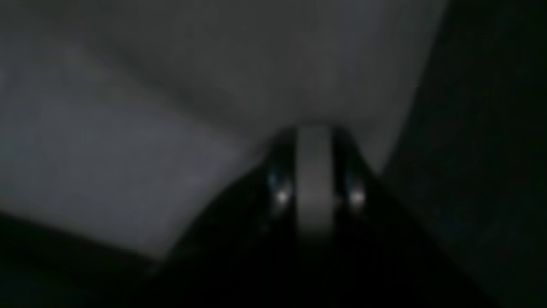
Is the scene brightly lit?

No, it's very dark.

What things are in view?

Dark gripper, blurry grey surface, dark background

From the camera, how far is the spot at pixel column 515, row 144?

11.9 centimetres

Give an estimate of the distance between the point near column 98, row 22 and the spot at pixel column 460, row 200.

9.7 centimetres

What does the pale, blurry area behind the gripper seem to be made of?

Unclear, possibly cloth or paper

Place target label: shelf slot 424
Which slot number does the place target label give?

The label gives slot 424.

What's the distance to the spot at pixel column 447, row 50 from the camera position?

11.4 centimetres

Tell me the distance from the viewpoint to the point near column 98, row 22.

10.4 centimetres

